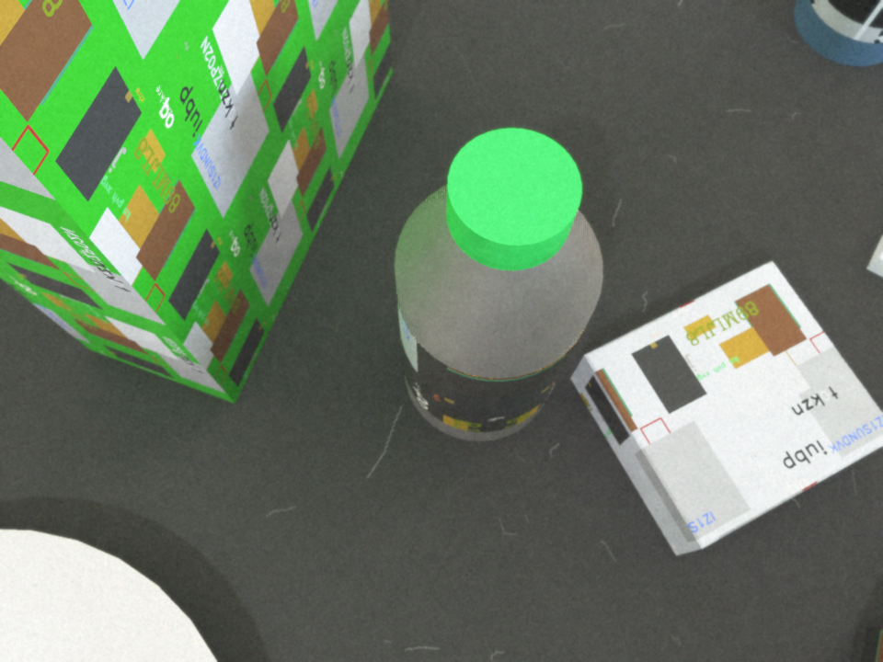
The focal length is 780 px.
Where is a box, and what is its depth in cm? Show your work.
Position in the image: (728, 407)
Opposite edges: (622, 463), (831, 344)
Size in the image = sqrt((831 - 622)^2 + (463 - 344)^2) = 241 px
True size: about 8.4 cm
Distance from the camera = focal length * true size / size in the image = 780 * 8.4 / 241 = 27.2 cm
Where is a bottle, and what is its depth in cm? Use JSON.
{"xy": [495, 285], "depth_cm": 18.7}
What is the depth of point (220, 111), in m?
0.204
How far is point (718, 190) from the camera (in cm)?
32.9
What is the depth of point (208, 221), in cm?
21.9
